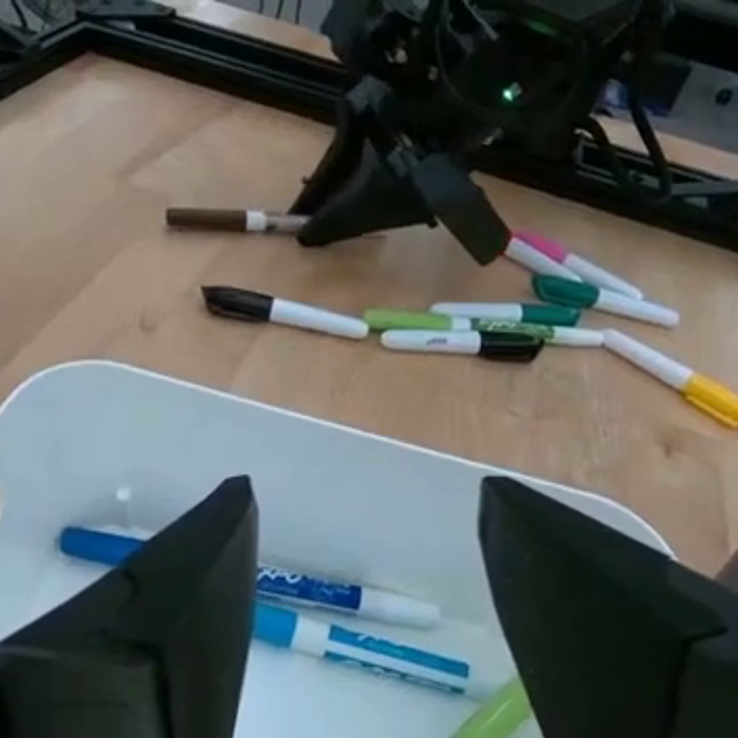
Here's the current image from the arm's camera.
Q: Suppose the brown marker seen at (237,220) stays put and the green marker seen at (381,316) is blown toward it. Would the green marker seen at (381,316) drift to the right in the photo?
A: no
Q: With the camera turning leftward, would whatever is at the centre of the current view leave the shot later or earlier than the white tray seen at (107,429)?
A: earlier
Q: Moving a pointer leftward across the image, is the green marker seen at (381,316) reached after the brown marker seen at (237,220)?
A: no
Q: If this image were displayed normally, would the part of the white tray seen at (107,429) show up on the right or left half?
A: left
